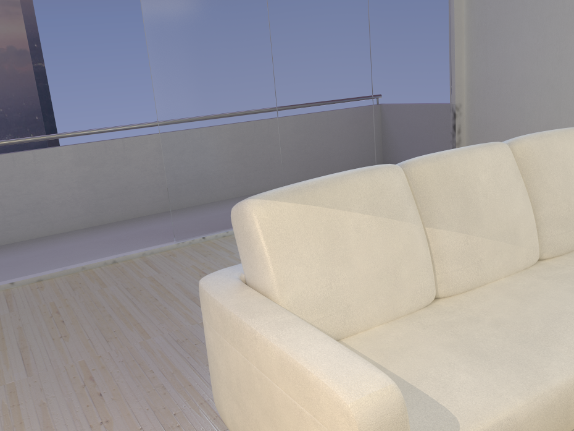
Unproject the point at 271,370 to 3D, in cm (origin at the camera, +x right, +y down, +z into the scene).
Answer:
(-4, 38, 134)

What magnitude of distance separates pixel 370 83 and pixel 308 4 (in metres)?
0.90

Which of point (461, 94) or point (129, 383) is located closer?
point (129, 383)

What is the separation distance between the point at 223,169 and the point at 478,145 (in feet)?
8.13

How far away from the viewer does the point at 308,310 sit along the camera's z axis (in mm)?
1633

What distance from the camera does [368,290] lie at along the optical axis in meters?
1.73

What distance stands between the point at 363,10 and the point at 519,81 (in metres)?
1.55

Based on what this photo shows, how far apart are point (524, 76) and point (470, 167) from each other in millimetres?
3316

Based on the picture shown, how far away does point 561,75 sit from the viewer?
4.56m

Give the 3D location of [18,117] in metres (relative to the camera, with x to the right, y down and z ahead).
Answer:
(-4.65, -1.69, 9.45)

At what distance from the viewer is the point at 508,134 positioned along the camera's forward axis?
511cm

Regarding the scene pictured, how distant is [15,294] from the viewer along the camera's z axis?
11.4 feet

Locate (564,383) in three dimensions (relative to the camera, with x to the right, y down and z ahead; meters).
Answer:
(0.71, 0.43, 1.41)

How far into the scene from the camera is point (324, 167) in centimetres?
476

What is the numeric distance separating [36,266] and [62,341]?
4.37ft

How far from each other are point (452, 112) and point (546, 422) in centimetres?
451

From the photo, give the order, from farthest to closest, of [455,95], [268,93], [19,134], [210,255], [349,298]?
[19,134] > [455,95] > [268,93] > [210,255] > [349,298]

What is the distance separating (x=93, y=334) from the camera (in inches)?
110

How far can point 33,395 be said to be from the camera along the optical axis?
2.26 meters

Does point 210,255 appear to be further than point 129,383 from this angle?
Yes

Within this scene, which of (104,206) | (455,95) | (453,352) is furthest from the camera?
(455,95)

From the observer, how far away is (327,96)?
183 inches
